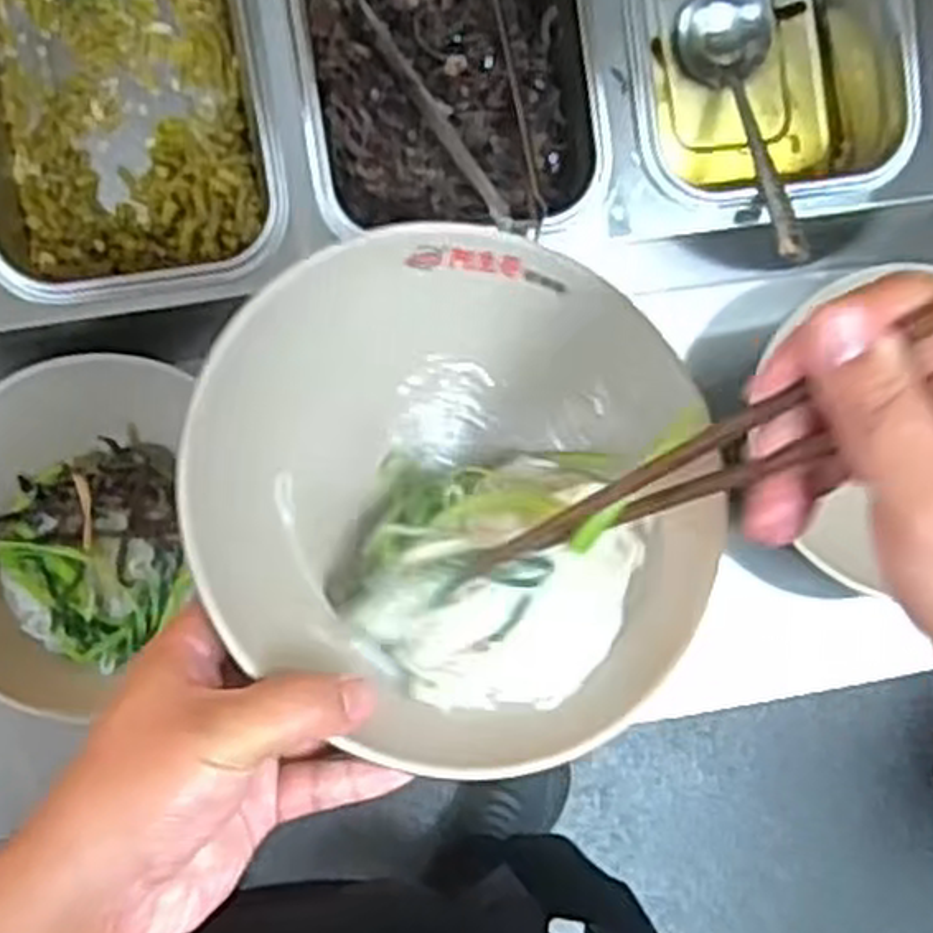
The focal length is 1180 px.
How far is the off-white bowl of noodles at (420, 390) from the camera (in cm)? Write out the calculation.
Opposite edges: (449, 229), (452, 783)
Physical size ≈ 22.0 cm
Size in the image = √((452 − 449)² + (783 − 229)²) = 554 px
Distance = focal length × physical size / size in the image = 1180 × 22.0 / 554 = 46.9 cm
